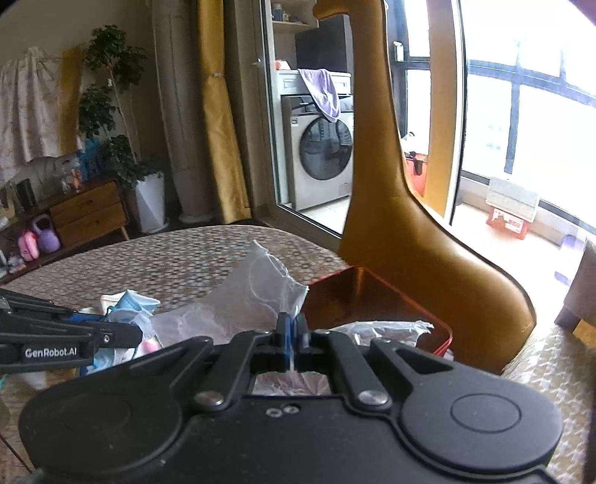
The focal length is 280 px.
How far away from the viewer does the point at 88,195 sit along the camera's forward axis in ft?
4.35

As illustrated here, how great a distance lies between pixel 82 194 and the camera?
4.273ft

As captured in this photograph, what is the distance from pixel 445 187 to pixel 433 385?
836 millimetres

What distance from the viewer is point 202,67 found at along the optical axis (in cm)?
123.0

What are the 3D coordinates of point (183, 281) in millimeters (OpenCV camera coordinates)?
(-202, 50, 486)

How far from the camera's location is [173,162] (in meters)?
1.61

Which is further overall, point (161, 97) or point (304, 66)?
point (304, 66)

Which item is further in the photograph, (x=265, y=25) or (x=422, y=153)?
(x=422, y=153)

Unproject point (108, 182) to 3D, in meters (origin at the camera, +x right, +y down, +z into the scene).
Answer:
(-1.127, -0.438, 1.386)

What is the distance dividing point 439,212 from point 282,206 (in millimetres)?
1020

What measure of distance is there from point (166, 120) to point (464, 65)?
63.05 inches

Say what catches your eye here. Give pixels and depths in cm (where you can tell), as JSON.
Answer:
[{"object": "translucent white plastic bag", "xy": [257, 294], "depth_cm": 17.4}, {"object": "sock", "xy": [130, 301]}]

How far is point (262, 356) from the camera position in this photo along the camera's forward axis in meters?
0.10

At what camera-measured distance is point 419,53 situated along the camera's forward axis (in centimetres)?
178.6

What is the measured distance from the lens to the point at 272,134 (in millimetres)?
1469

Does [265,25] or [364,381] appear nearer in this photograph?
[364,381]

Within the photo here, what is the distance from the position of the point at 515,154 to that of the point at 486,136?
272mm

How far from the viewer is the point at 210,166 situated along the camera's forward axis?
1565mm
